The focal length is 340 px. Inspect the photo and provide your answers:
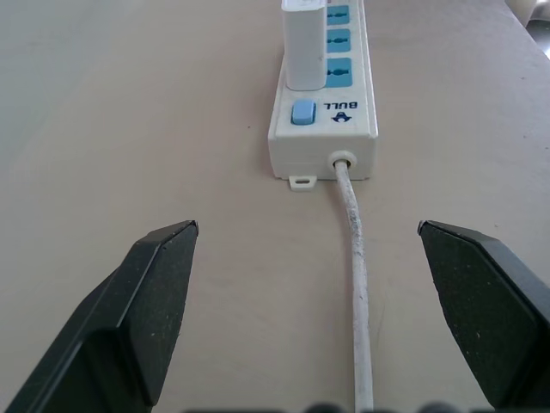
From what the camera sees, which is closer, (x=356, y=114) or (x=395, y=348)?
(x=395, y=348)

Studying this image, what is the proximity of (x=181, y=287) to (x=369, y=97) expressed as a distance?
0.154 meters

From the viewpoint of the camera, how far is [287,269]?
0.564 ft

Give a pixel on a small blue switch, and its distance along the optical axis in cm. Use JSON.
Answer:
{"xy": [302, 113], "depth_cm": 18.5}

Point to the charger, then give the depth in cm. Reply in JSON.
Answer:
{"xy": [305, 44], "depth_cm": 18.1}

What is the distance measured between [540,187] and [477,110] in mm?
69

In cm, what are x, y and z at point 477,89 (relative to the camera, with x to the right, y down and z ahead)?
(14.4, -8.4, 23.7)

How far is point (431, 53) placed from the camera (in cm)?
27.2

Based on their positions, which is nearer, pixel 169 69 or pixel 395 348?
pixel 395 348

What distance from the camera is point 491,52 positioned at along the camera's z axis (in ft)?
0.862

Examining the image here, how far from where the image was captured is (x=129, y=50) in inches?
13.94

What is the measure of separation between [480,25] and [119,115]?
1.048 feet

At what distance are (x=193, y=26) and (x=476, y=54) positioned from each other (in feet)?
0.919

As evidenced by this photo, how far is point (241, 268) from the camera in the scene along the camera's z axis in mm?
176

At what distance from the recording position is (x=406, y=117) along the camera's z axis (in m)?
0.230

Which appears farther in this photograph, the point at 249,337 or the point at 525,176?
the point at 525,176

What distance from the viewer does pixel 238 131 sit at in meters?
0.244

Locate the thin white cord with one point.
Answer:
(357,284)

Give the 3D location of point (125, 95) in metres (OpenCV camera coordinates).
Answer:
(-0.133, -0.099, 0.298)

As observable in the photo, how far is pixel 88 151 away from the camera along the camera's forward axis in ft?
0.843
